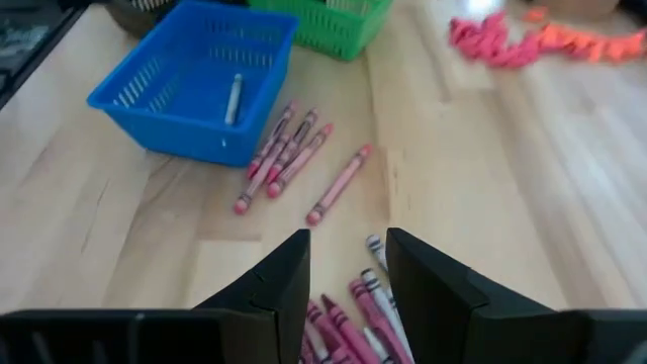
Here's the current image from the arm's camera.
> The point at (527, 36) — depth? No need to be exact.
398 millimetres
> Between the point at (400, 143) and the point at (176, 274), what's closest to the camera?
the point at (176, 274)
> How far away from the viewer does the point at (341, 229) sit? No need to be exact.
235 millimetres
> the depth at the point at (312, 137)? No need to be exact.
286 millimetres
